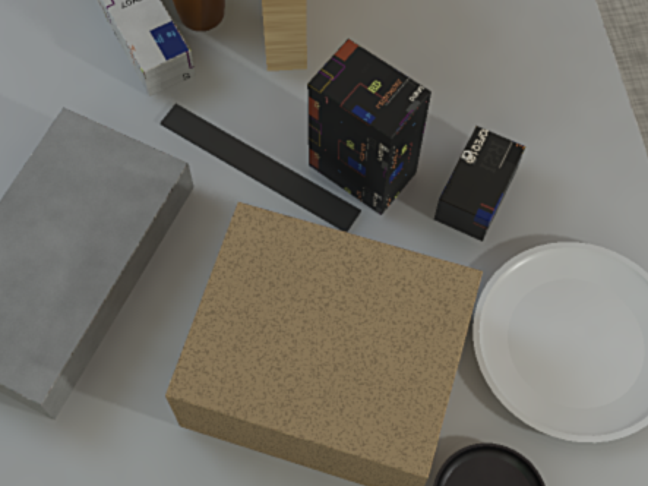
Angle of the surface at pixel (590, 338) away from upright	90°
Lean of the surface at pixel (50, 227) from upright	90°
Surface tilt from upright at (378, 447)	90°
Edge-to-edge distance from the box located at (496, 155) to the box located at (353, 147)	2.9 cm
